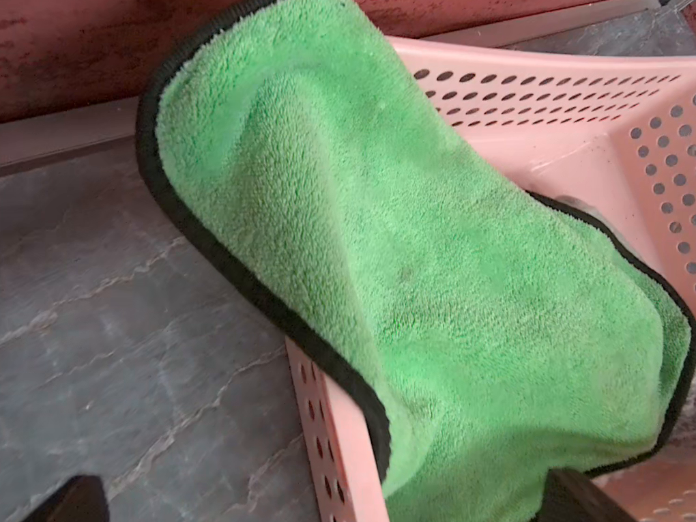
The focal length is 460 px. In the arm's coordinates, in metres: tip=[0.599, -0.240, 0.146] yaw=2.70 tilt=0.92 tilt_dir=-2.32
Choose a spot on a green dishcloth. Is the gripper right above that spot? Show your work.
Green dishcloth: pixel (508, 346)
Where the gripper would land: (221, 463)
Error right in the image ≈ 0.132 m
Error up in the image ≈ 0.049 m
Image right, in the arm's axes = (cos(yaw), sin(yaw)) = (cos(2.70), sin(2.70)) = (-0.904, 0.427)
Image up, in the arm's axes = (-sin(yaw), cos(yaw)) = (-0.427, -0.904)
Move = error right × image right + error up × image up = 0.132 × (-0.904, 0.427) + 0.049 × (-0.427, -0.904) = (-0.140, 0.012) m
New position = tip + move = (0.599, -0.240) + (-0.140, 0.012) = (0.459, -0.228) m
Distance to move = √((-0.140)² + 0.012²) = 0.141 m
Lined up (within 0.02 m)? 0.141 ≥ 0.02, so no
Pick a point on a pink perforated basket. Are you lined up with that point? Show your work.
Pink perforated basket: pixel (626, 136)
Where the gripper would land: (221, 463)
Error right in the image ≈ 0.307 m
Error up in the image ≈ 0.220 m
Image right, in the arm's axes = (cos(yaw), sin(yaw)) = (cos(2.70), sin(2.70)) = (-0.904, 0.427)
Image up, in the arm's axes = (-sin(yaw), cos(yaw)) = (-0.427, -0.904)
Move = error right × image right + error up × image up = 0.307 × (-0.904, 0.427) + 0.220 × (-0.427, -0.904) = (-0.371, -0.068) m
New position = tip + move = (0.599, -0.240) + (-0.371, -0.068) = (0.228, -0.308) m
Distance to move = √((-0.371)² + (-0.068)²) = 0.377 m
Lined up (within 0.02 m)? 0.377 ≥ 0.02, so no
